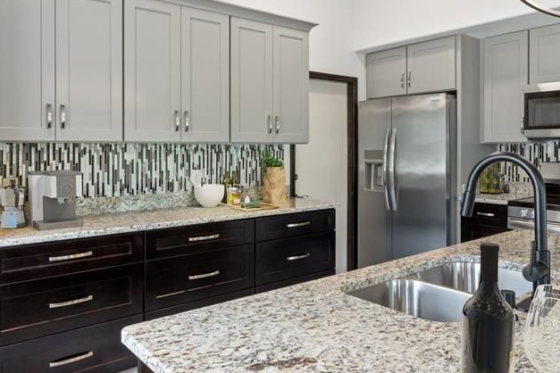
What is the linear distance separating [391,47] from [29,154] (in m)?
3.29

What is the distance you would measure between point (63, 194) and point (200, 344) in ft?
6.01

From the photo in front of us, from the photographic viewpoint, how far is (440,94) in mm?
3939

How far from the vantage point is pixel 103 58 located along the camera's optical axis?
279 cm

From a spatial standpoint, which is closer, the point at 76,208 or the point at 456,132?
the point at 76,208

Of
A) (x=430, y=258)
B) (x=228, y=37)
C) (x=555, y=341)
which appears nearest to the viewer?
(x=555, y=341)

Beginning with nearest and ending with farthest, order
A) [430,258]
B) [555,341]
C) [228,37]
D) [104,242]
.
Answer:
[555,341] → [430,258] → [104,242] → [228,37]

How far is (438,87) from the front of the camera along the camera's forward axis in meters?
4.06

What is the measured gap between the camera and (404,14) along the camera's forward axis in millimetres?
4225

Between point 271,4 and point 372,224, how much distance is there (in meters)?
2.26

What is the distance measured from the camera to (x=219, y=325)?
3.77 feet

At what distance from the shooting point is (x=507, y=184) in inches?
166

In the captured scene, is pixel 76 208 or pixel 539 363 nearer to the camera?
pixel 539 363

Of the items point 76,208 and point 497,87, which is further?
point 497,87

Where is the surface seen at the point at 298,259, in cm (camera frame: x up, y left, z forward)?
(-52, -14, 338)

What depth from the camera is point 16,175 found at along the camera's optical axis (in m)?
2.84

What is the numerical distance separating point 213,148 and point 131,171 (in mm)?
702

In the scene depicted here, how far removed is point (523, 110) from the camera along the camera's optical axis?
12.4ft

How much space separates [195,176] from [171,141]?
1.71ft

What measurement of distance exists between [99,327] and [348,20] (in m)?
3.67

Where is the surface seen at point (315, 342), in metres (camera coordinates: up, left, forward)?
(-0.34, -0.08, 1.04)

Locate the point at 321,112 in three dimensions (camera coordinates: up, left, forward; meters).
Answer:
(0.73, -0.41, 4.52)

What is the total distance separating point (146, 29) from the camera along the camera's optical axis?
9.67ft
